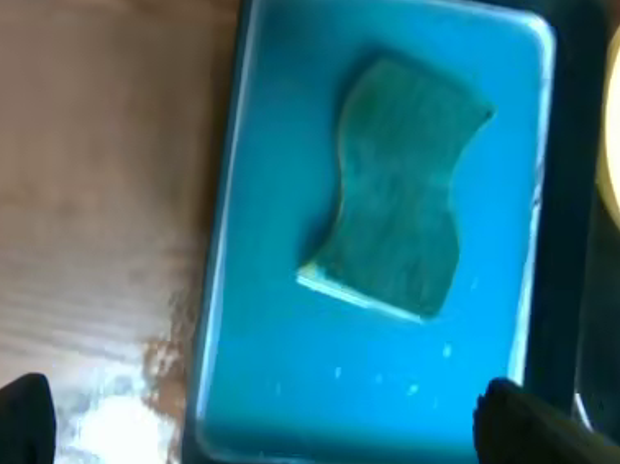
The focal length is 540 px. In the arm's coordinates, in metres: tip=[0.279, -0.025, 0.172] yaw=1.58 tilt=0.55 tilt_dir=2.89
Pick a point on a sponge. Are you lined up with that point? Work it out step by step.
Sponge: pixel (396, 189)
Going straight down, the gripper lands at: (209, 307)
Gap right in the image: about 0.088 m
Gap up in the image: about 0.060 m
Image right, in the arm's axes = (cos(yaw), sin(yaw)) = (cos(1.58), sin(1.58)) = (-0.009, 1.000)
Image up, in the arm's axes = (-sin(yaw), cos(yaw)) = (-1.000, -0.009)
Move = gap right * image right + gap up * image up = 0.088 * (-0.009, 1.000) + 0.060 * (-1.000, -0.009) = (-0.061, 0.087) m
New position = tip + move = (0.279, -0.025) + (-0.061, 0.087) = (0.218, 0.062) m
Distance to move = sqrt((-0.061)^2 + 0.087^2) = 0.106 m
Lined up (within 0.02 m)? 0.106 >= 0.02, so no
